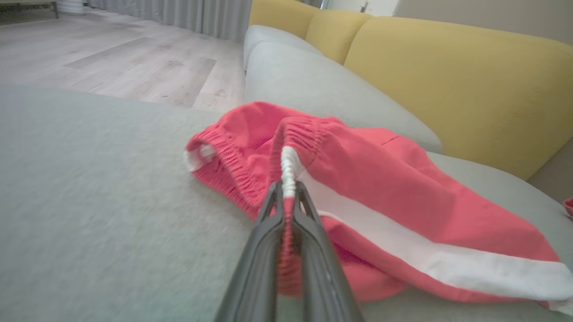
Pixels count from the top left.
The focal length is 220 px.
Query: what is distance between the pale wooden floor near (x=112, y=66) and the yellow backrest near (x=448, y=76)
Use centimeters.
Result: 170.5
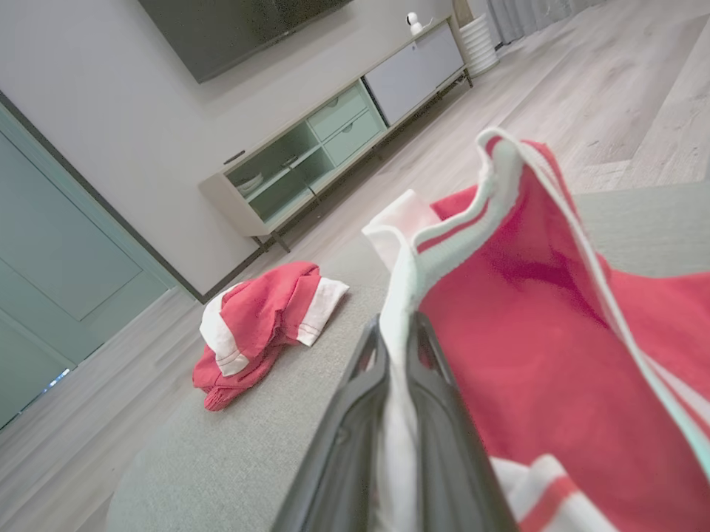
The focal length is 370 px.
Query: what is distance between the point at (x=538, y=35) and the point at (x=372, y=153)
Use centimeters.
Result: 175.2
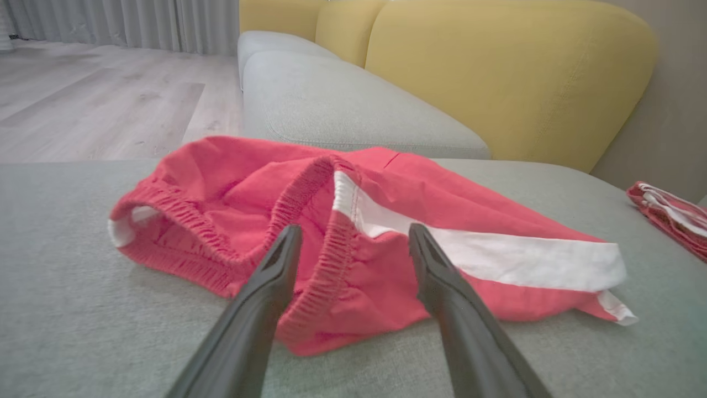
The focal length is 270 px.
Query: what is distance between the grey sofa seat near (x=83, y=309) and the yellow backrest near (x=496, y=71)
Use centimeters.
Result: 86.4
